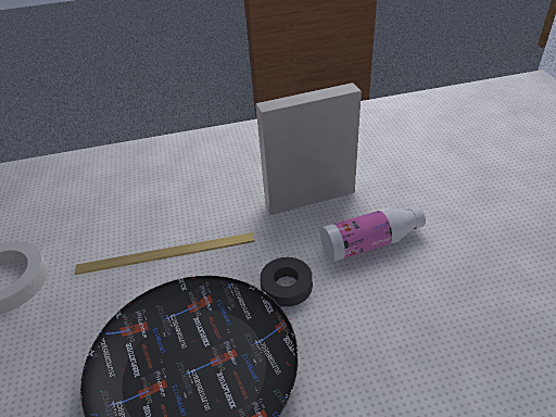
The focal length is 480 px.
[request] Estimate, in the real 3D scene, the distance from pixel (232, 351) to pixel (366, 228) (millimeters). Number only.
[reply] 234
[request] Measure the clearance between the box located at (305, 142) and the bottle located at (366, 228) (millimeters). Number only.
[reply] 84
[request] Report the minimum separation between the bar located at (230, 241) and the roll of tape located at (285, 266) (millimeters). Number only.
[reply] 61
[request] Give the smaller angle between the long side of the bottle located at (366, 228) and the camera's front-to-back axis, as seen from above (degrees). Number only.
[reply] 73
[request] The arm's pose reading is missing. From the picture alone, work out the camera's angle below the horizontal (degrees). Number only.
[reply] 42
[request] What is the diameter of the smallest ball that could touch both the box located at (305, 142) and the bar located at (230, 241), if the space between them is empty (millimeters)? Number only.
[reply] 47
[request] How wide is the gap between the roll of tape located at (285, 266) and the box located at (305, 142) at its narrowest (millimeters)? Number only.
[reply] 107
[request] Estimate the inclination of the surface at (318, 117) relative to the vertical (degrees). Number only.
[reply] 0
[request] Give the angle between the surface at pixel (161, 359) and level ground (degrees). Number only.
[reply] 0
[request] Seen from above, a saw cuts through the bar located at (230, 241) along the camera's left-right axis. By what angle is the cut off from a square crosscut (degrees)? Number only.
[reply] 81
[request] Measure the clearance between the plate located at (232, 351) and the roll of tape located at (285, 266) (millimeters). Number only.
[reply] 9
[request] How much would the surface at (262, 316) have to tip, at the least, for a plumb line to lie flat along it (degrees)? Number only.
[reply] 66
